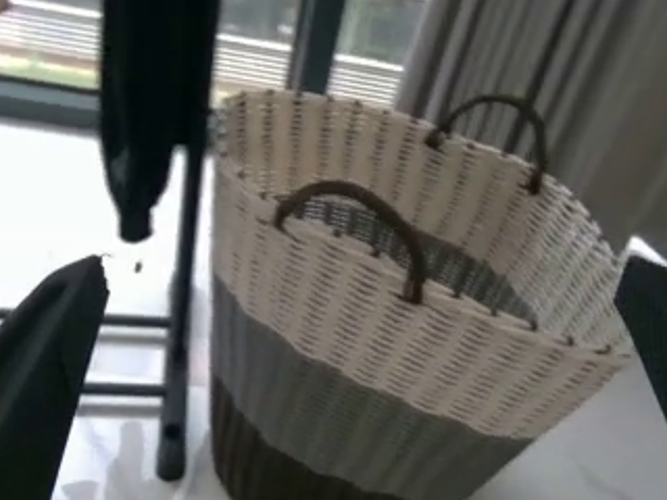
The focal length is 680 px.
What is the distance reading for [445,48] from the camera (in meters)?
1.230

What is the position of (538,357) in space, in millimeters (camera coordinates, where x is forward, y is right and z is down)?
(570, 173, 91)

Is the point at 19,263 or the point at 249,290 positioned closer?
the point at 249,290

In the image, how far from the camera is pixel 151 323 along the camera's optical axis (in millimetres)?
1005

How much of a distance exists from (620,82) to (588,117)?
8.0 centimetres

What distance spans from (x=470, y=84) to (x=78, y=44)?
76.3cm

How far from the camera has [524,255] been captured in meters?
0.807

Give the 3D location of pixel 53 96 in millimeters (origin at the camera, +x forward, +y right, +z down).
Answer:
(1326, -559, -306)

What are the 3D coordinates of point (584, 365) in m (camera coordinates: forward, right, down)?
(0.574, 0.213, 0.098)

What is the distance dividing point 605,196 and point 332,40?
652mm

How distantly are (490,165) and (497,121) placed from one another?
1.709 ft

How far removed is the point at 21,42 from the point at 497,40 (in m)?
0.906

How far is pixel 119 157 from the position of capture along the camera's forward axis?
0.680 meters

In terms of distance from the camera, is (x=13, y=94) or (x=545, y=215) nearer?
(x=545, y=215)

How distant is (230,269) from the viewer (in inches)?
26.65

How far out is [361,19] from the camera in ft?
4.433

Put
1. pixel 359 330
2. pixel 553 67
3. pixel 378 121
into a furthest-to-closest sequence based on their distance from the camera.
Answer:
1. pixel 553 67
2. pixel 378 121
3. pixel 359 330

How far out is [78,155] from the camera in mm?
1292

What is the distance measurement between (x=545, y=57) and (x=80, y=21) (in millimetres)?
878

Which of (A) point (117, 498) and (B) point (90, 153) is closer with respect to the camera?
(A) point (117, 498)

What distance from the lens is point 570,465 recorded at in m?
1.005

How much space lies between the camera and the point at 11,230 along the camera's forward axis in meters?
1.086

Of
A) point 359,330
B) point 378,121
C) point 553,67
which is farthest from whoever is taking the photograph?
point 553,67
